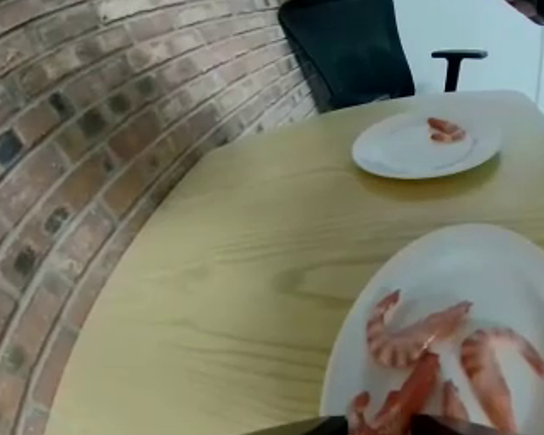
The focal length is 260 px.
### The lone shrimp at (444, 127) nearer to the lens than the spot at pixel (401, 52)?
(A) Yes
(B) No
A

### I want to know how far the spot at pixel (374, 406) is from the camera.
(A) 3.6 inches
(B) 5.3 inches
(C) 11.3 inches
(D) 7.7 inches
A

### Where along the depth axis is the spot at pixel (403, 386), counting from the camera?
(A) 1.8 inches
(B) 7.5 inches
(C) 3.6 inches
C

### closer to camera: the spot at pixel (520, 75) or the spot at pixel (225, 323)?
(A) the spot at pixel (520, 75)
(B) the spot at pixel (225, 323)
B

### I'd like the distance from the camera to the spot at pixel (169, 89).
(A) 83.4 inches
(B) 43.1 inches
(C) 161.3 inches
(D) 22.3 inches
D

### How far does the spot at pixel (246, 381) lie from the point of view of this shot?
(A) 3.3 inches
(B) 5.8 inches
B

### How much is the distance from the lone shrimp at (444, 127) to the spot at pixel (225, 323)?
(A) 11.5 inches
(B) 17.2 inches
(C) 7.7 inches
A

